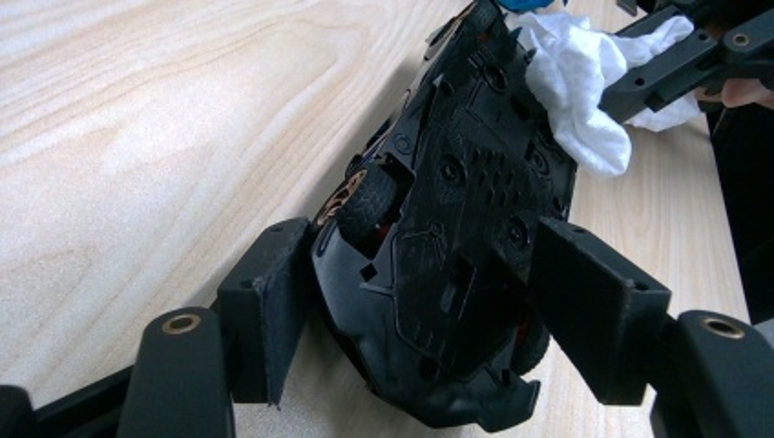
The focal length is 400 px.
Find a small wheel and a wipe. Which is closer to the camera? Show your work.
Small wheel: at (362, 214), depth ≈ 8.4 cm
Wipe: at (585, 59), depth ≈ 11.7 cm
Depths: 8.4 < 11.7
Closer: small wheel
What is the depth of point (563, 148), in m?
0.133
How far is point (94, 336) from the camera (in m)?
0.086
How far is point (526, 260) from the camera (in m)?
0.099
